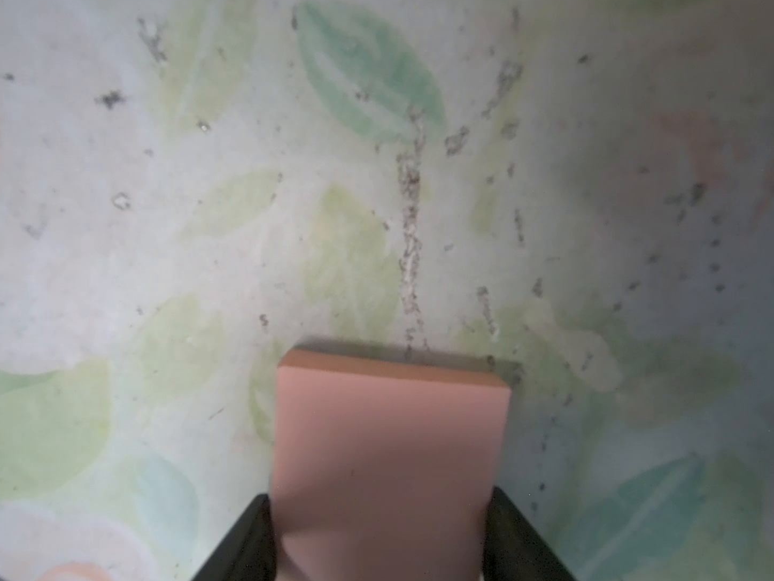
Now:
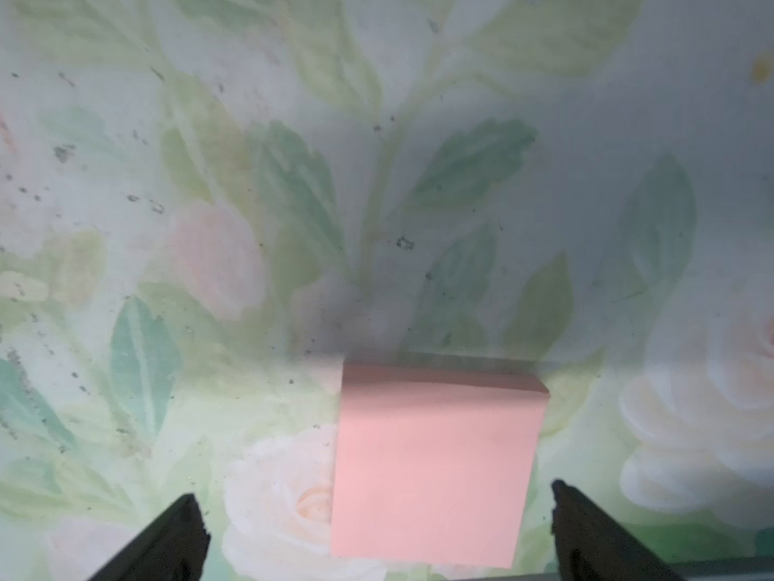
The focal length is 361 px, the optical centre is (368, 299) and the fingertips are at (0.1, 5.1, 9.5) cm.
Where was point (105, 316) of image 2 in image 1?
[646, 454]
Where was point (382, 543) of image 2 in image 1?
out of view
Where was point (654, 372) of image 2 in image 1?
out of view
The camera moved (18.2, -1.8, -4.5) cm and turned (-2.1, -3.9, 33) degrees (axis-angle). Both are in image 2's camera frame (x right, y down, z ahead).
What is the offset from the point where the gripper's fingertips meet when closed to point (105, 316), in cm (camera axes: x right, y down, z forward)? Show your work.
Same point in image 1: (646, 454)
Lens distortion: small
Corrected for the turn = (646, 454) rotated by (2.1, 3.9, -33) degrees = (724, 256)
Parallax in x = 724 - 105 = 619 px
Pixels from centre = 724 - 368 = 356 px
Depth = (focal length * move right - pixels from centre * move ahead) / parallax = (361 * 18.2 - 356 * (-4.5)) / 619 = (6570.2 - (-1602)) / 619 = 8172.2 / 619 = 13.2 cm
Right of the camera = (x - centre x) * depth / focal length = (105 - 368) * 13.2 / 361 = -9.6 cm
Down from the camera = (y - centre y) * depth / focal length = (316 - 299) * 13.2 / 361 = 0.6 cm
Offset = (right, down, depth) - fingertips = (-9.6, 0.6, 13.2) - (0.1, 5.1, 9.5) = (-9.7, -4.5, 3.7) cm
Between the fingers? no
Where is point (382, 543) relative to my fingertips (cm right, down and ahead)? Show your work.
Same point in image 1: out of view, so can't triangulate
Estimated depth: about 15.0 cm
Right of the camera: about 0.6 cm
Down from the camera: about 9.4 cm
Offset = (right, down, depth) - fingertips = (0.6, 9.4, 15.0) - (0.1, 5.1, 9.5) = (0.5, 4.3, 5.5) cm
Between the fingers? no
